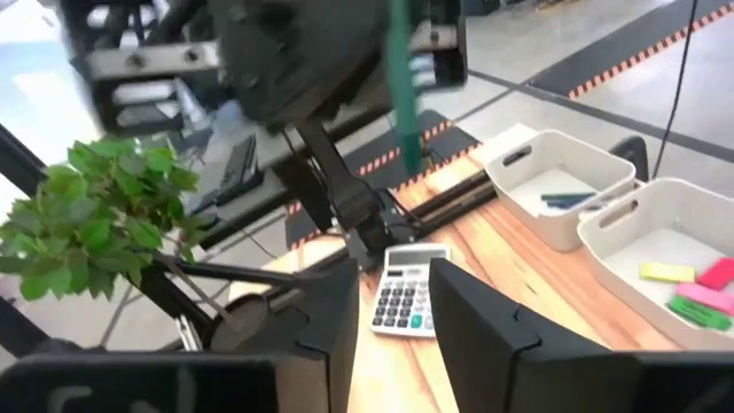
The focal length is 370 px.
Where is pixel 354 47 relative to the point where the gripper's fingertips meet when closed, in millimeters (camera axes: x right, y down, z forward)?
(-14, -73, 16)

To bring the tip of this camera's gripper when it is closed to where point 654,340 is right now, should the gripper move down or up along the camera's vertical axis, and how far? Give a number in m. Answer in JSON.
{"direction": "down", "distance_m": 0.124}

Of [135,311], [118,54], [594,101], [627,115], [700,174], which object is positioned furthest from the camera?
[135,311]

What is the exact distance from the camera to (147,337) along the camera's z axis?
254.3 centimetres

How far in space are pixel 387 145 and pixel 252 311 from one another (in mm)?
2432

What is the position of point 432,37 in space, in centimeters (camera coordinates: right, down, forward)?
(3.9, -9.8, 21.1)

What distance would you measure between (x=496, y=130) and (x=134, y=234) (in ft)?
8.129

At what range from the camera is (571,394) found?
4.8 centimetres

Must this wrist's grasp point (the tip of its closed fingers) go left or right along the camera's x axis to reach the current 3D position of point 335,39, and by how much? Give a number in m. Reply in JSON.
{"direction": "left", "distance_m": 0.021}

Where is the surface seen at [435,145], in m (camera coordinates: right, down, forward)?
(0.526, -0.477, 2.753)

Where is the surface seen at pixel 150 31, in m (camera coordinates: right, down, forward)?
(-0.088, -0.073, 0.152)

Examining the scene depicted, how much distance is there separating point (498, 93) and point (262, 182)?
2.468 meters

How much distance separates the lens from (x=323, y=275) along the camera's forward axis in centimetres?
69.7

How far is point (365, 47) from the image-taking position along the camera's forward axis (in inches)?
4.87

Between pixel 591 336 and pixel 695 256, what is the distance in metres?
0.163

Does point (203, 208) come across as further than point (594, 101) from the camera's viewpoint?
No

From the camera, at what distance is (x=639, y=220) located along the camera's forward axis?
0.478 m

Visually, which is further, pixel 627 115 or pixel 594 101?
pixel 594 101

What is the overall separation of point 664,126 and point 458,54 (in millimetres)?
2215

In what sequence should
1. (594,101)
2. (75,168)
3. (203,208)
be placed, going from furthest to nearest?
(594,101) → (203,208) → (75,168)

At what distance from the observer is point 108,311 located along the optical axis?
122.19 inches

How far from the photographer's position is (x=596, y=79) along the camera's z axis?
2481 millimetres

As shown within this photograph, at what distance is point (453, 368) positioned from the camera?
0.088 m

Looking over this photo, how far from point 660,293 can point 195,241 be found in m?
0.593

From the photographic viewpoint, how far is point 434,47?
0.214 meters

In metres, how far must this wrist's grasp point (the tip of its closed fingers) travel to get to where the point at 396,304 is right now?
0.488
